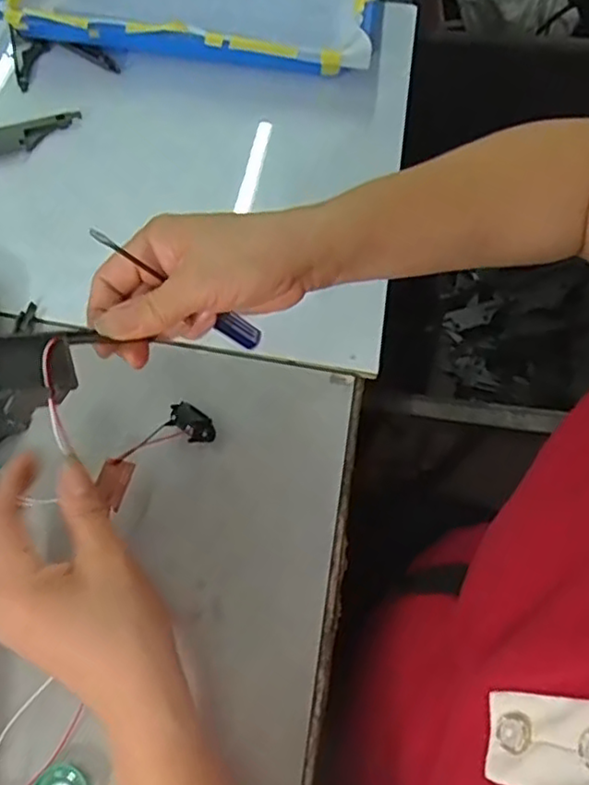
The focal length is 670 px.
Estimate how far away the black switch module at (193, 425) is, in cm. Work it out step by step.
Edge pixels: (170, 408), (215, 439)
Physical size ≈ 3.3 cm
Size in pixels = √((215 − 170)² + (439 − 408)²) = 55 px
Depth = focal length × physical size ÷ size in pixels = 670 × 3.3 ÷ 55 = 40.2 cm
